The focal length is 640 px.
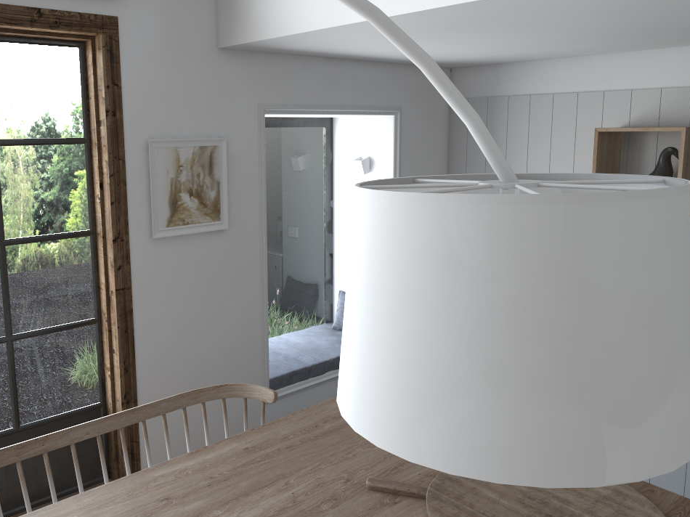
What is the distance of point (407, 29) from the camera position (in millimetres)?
2645

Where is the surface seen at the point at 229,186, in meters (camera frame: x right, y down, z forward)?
(-0.60, -0.37, 3.31)

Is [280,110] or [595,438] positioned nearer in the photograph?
[595,438]

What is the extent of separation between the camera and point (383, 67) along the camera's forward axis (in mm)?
3975

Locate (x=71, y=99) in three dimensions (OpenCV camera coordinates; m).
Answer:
(-1.24, -0.72, 2.81)

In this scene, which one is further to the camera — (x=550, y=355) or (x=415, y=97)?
(x=415, y=97)

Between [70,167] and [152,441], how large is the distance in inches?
55.7

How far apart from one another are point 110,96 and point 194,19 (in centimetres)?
59

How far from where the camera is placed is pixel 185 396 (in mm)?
2308

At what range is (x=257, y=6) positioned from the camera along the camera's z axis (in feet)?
9.40

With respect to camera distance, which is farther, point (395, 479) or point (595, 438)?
point (395, 479)

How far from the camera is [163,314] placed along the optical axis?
315cm

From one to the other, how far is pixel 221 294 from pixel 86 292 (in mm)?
691

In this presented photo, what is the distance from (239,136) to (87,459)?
1792mm

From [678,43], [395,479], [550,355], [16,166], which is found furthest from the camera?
[678,43]

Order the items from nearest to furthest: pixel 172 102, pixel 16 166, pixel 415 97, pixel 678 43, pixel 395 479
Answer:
1. pixel 395 479
2. pixel 16 166
3. pixel 172 102
4. pixel 678 43
5. pixel 415 97

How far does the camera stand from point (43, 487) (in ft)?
9.85

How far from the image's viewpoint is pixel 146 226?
9.88 feet

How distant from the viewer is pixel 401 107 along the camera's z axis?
163 inches

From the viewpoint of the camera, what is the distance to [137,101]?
2.88 meters

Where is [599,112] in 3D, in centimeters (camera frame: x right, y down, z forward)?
(146, -84, 376)

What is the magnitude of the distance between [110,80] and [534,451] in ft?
8.67

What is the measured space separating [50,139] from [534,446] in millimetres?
2694
